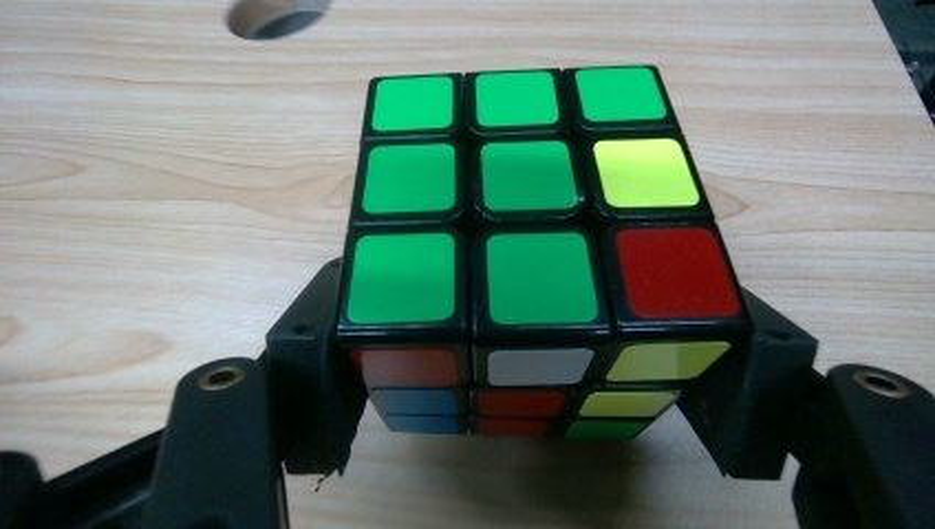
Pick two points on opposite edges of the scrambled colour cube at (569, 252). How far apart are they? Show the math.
True span ≈ 5.2 cm
Endpoints: (345, 252), (724, 252)
Apparent span = 724 - 345 = 379 px
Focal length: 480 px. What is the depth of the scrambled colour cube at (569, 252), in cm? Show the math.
Distance = focal length × true span / apparent span = 480 × 5.2 / 379 = 6.6 cm
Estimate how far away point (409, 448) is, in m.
0.115
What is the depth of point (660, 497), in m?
0.105
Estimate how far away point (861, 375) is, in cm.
6.2
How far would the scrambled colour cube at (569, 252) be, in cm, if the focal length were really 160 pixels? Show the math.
Distance = focal length × true span / apparent span = 160 × 5.2 / 379 = 2.2 cm
